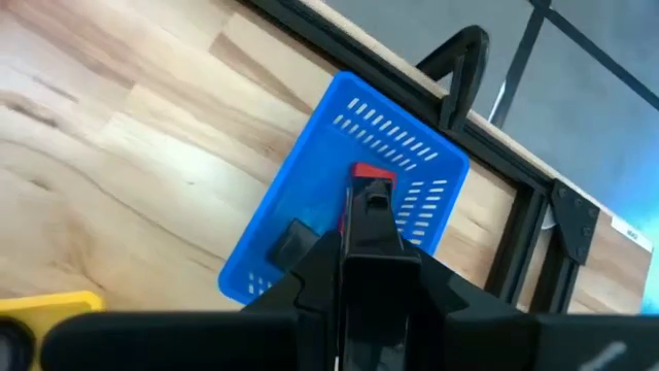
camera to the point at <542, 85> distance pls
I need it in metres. 1.553 metres
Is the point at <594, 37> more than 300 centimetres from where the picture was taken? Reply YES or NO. NO
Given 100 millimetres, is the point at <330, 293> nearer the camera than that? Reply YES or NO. YES
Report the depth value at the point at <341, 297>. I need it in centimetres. 7.0 centimetres
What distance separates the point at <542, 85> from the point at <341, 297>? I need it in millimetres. 1851 millimetres
